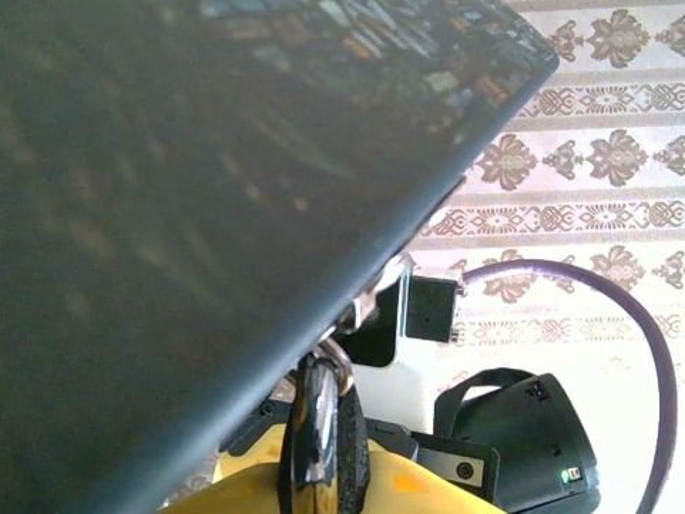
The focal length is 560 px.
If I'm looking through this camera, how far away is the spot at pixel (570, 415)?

Approximately 25.2 cm.

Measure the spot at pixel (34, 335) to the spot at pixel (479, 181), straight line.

Approximately 69.1 cm.

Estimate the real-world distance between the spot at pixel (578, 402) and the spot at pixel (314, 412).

Approximately 72.6 cm.

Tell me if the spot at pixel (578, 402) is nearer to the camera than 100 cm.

Yes.

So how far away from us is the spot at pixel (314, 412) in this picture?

Approximately 7.7 cm.

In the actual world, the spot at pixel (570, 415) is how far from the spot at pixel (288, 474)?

Approximately 20.9 cm.

